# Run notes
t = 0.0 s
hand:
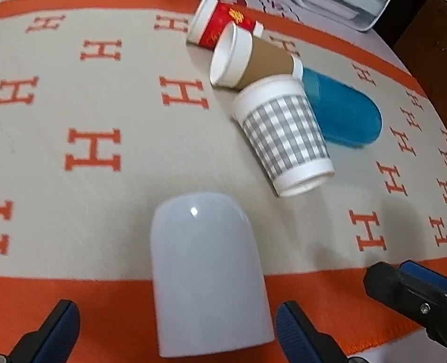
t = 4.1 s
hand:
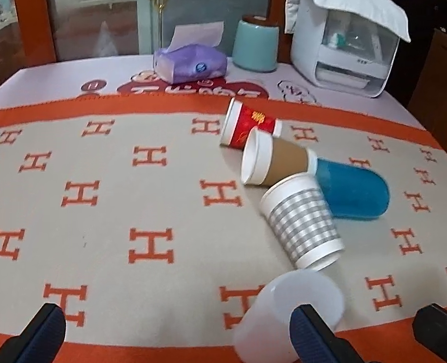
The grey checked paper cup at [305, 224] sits 264 mm from the camera.
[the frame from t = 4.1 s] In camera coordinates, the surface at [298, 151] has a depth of 348 mm.
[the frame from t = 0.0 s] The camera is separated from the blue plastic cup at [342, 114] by 280 mm.
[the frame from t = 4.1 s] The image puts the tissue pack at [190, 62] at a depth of 563 mm.
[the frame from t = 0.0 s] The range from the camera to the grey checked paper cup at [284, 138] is 217 mm.
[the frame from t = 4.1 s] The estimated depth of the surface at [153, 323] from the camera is 224 mm.
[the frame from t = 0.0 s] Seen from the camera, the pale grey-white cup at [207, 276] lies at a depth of 139 mm.
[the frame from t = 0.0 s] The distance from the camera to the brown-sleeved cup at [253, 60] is 262 mm.
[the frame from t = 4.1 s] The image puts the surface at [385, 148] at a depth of 521 mm.
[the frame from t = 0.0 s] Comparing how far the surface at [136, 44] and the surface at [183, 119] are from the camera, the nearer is the surface at [183, 119].
